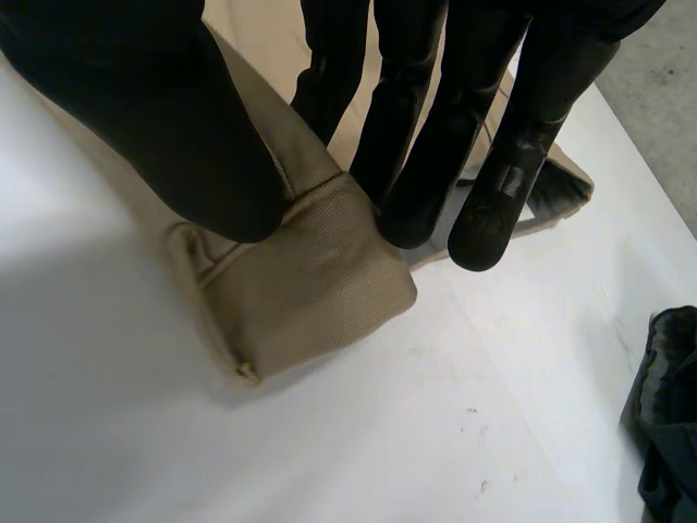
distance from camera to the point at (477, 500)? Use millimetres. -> I'd say 196 millimetres.
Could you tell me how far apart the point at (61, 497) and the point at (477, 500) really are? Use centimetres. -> Somewhere around 16.6 centimetres.
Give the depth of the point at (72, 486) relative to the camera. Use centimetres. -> I'd estimate 11.8 centimetres.
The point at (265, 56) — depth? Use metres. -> Depth: 0.225 metres.
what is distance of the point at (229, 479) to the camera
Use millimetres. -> Somewhere near 141 millimetres.
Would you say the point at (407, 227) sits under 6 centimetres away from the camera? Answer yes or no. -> no
